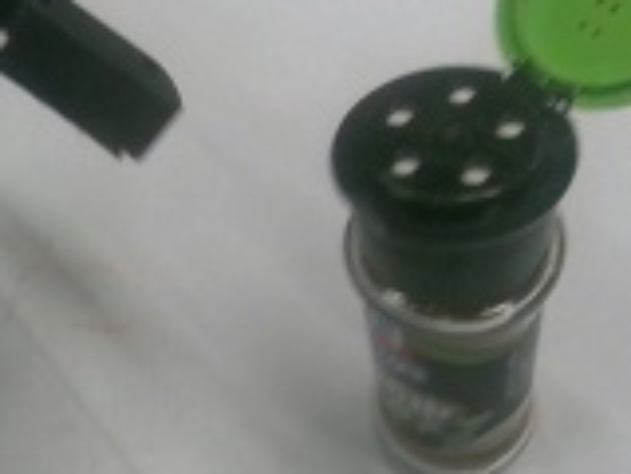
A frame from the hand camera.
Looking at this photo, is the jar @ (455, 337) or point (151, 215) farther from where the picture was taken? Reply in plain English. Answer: Of the pair the jar @ (455, 337) and point (151, 215), the one farther out is point (151, 215).
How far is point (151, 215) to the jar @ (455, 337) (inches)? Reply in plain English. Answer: In the real scene, point (151, 215) and the jar @ (455, 337) are separated by 6.0 in, point to point.
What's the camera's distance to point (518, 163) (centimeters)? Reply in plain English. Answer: Point (518, 163) lies at roughly 14.1 cm from the camera.
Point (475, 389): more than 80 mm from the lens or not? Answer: yes
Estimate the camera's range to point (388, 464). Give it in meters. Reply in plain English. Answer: Measured from the camera, point (388, 464) is 0.223 m away.
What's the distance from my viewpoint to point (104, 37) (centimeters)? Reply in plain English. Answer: Point (104, 37) lies at roughly 19.5 cm from the camera.
